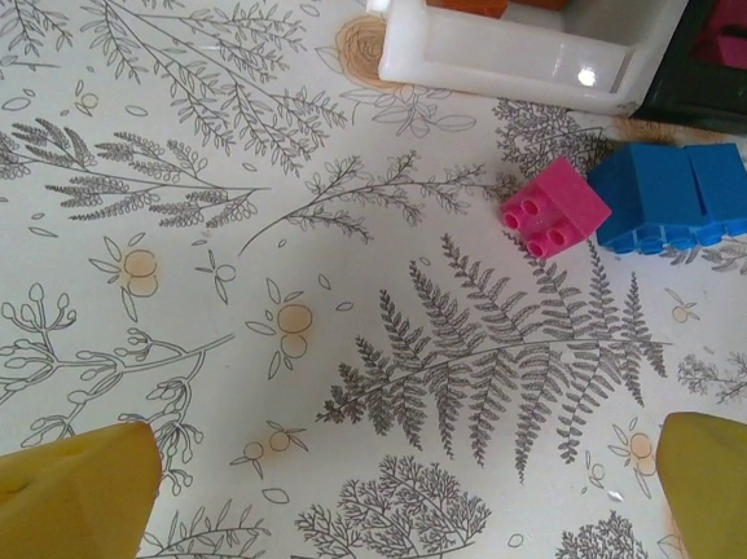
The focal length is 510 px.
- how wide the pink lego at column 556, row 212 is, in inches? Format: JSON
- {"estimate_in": 1.4}
